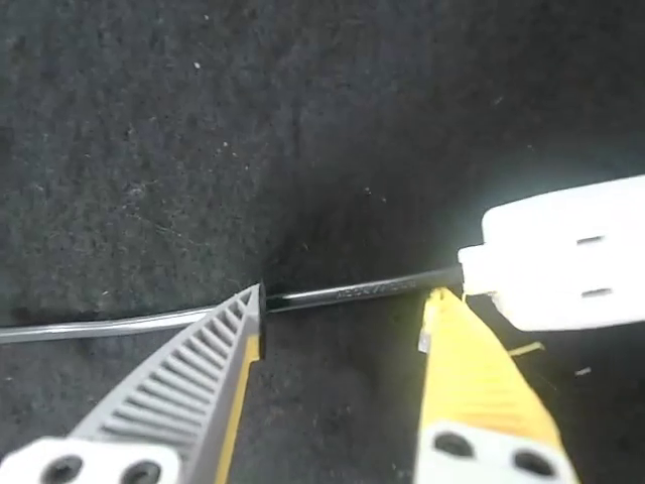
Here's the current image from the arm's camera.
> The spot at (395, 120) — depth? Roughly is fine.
The spot at (395, 120) appears at a camera distance of 0.12 m.
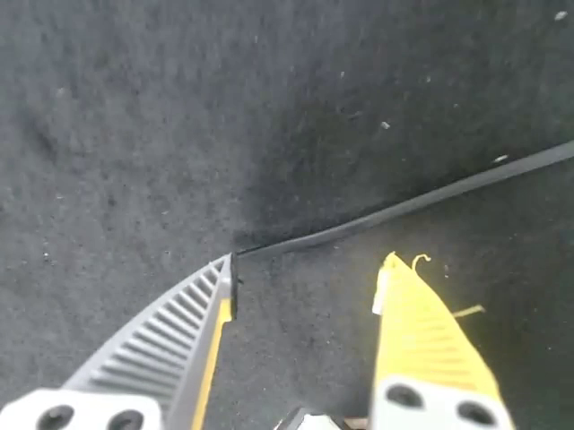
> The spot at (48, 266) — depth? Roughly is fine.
The spot at (48, 266) appears at a camera distance of 0.15 m.
